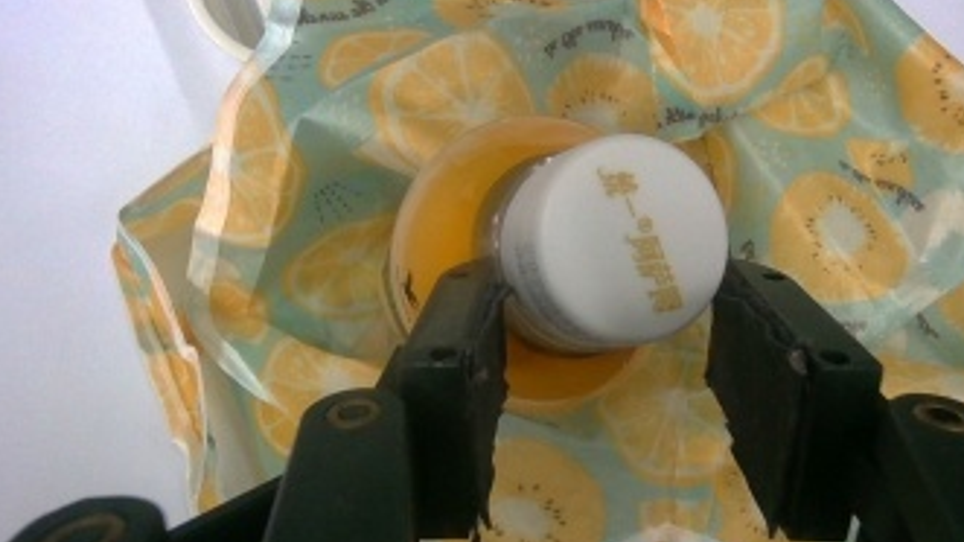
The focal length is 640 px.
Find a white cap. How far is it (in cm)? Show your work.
Position in the image: (613, 228)
Endpoints: (595, 142), (629, 346)
Apparent span = √((629 - 595)² + (346 - 142)²) = 207 px
True span ≈ 2.8 cm
Depth = focal length · true span / apparent span = 640 · 2.8 / 207 = 8.7 cm
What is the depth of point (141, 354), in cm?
21.9
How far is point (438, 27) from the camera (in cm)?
18.0
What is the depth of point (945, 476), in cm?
6.0
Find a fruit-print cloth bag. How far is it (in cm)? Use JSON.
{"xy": [747, 56], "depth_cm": 20.9}
